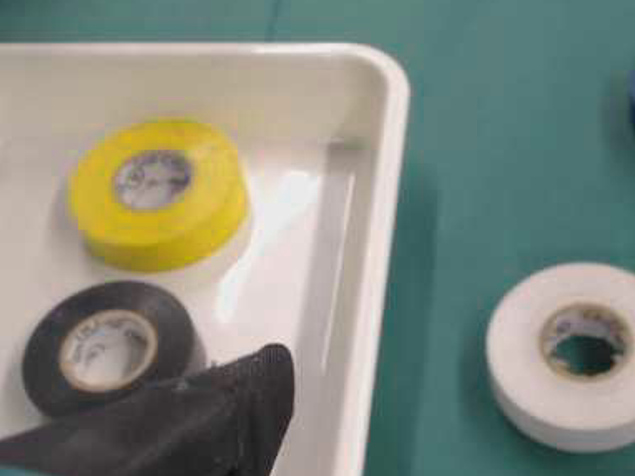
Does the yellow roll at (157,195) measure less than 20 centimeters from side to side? yes
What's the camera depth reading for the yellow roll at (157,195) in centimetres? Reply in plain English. Its depth is about 45.7 centimeters.
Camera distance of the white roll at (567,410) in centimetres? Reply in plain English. Close to 39.1 centimeters.
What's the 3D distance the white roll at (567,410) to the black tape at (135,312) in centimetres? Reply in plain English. About 17.4 centimeters apart.
